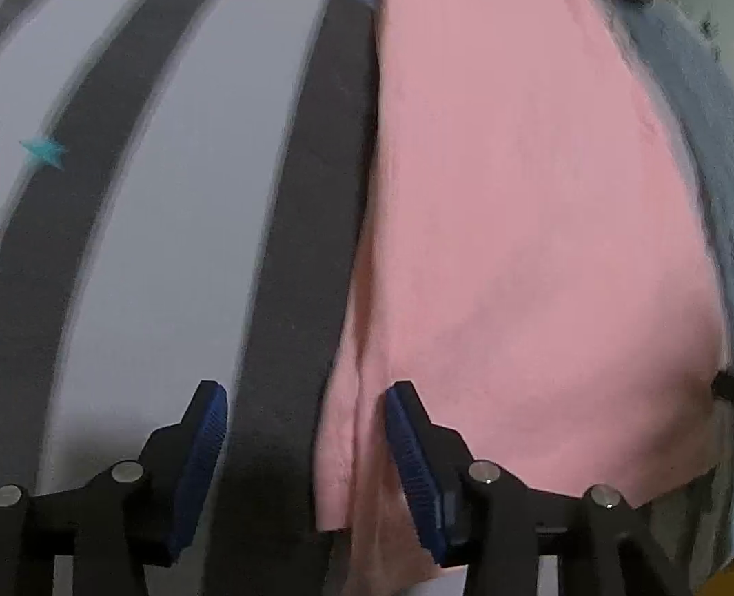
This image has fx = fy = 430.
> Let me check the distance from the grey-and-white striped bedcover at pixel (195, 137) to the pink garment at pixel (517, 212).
about 14.6 cm
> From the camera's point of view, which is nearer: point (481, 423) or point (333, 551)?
point (333, 551)
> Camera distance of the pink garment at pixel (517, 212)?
about 18.6 cm
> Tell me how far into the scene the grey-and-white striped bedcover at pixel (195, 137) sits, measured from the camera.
about 15.3 cm
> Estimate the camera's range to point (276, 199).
about 15.8 cm
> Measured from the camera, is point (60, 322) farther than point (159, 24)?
no
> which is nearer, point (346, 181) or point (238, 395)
point (238, 395)
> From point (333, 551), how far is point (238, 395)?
about 6.4 cm
